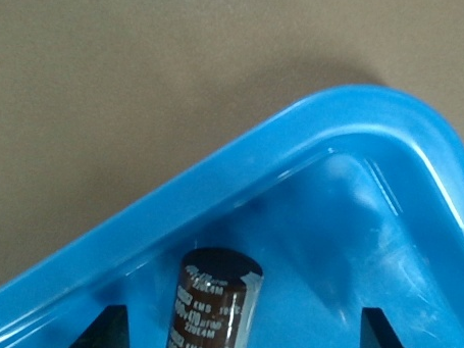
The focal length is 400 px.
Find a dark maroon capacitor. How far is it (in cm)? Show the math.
Position in the image: (219, 282)
Edges: (172, 316), (249, 331)
Span in the image = sqrt((249 - 172)^2 + (331 - 316)^2) = 78 px
Real span: about 2.7 cm
Depth = focal length * real span / span in the image = 400 * 2.7 / 78 = 13.8 cm
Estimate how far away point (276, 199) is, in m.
0.149
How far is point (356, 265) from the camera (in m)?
0.155
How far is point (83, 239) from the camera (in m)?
0.122
